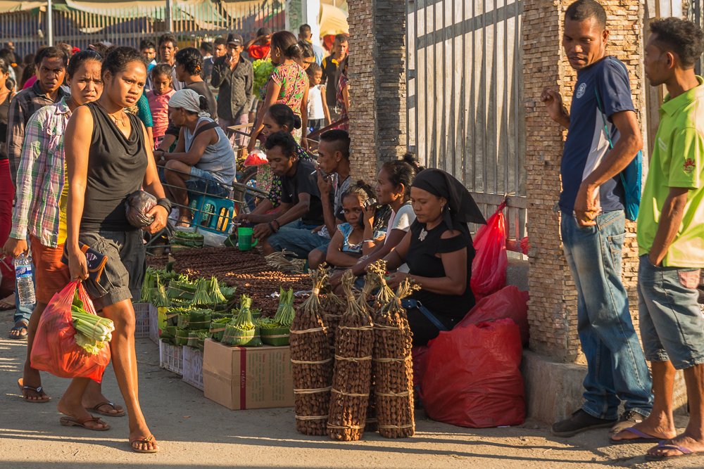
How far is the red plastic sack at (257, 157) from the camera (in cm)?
1063.3
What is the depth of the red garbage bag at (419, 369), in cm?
562.9
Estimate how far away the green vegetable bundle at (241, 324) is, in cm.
566.8
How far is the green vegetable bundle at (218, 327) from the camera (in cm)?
590.2
